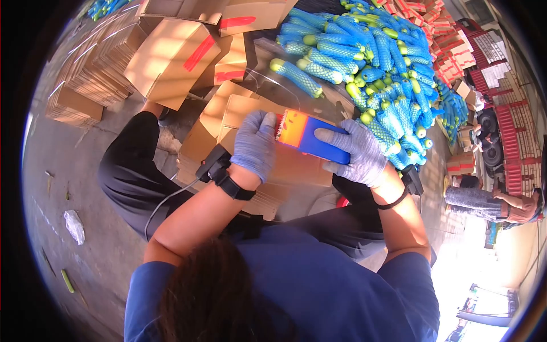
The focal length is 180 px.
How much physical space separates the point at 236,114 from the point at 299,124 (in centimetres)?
15.7

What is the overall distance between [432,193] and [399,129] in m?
0.922

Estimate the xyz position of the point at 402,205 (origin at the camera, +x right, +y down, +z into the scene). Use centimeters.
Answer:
(23.3, 6.5, 30.2)

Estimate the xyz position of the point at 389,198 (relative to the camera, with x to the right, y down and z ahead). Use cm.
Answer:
(20.3, 4.8, 31.0)

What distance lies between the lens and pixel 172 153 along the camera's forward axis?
621mm

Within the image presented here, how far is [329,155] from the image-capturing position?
0.981 feet

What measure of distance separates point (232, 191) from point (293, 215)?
55.3cm

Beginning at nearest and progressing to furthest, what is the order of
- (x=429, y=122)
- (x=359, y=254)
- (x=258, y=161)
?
(x=258, y=161), (x=359, y=254), (x=429, y=122)

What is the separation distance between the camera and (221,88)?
0.601m

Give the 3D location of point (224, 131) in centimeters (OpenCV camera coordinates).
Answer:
(-13.7, -9.1, 34.4)

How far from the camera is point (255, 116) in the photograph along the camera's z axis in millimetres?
278

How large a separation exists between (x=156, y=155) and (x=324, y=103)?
85.9 centimetres

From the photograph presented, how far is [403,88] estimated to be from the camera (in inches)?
31.02

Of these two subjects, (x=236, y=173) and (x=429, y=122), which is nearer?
(x=236, y=173)

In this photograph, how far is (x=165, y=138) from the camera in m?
0.607

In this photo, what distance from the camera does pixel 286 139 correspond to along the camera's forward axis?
10.85 inches

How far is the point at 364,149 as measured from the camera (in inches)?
11.16

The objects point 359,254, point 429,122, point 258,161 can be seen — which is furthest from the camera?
point 429,122

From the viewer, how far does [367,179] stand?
31.1cm

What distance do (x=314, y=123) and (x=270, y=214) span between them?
0.496 meters

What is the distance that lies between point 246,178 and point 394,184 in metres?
0.284

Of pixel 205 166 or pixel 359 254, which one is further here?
pixel 359 254
